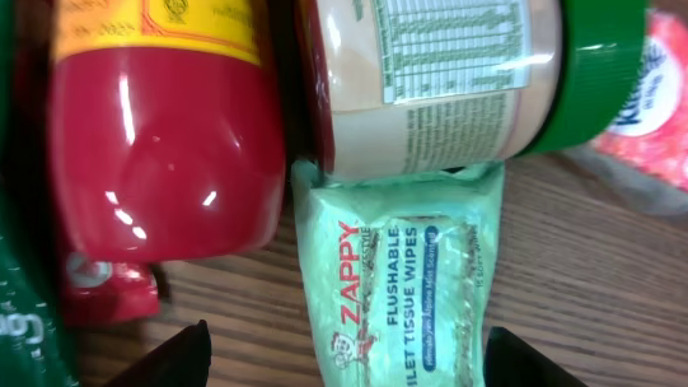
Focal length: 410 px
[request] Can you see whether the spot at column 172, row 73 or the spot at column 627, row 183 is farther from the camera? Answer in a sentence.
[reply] Ranking the spot at column 172, row 73 and the spot at column 627, row 183 by depth, the farther comes out as the spot at column 627, row 183.
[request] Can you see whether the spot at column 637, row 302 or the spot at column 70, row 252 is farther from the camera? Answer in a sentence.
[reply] Ranking the spot at column 637, row 302 and the spot at column 70, row 252 by depth, the farther comes out as the spot at column 637, row 302.
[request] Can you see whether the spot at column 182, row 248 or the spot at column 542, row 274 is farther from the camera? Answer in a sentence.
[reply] Ranking the spot at column 182, row 248 and the spot at column 542, row 274 by depth, the farther comes out as the spot at column 542, row 274.
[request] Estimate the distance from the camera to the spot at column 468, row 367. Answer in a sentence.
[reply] Along the camera's viewing axis, the spot at column 468, row 367 is 13.9 cm out.
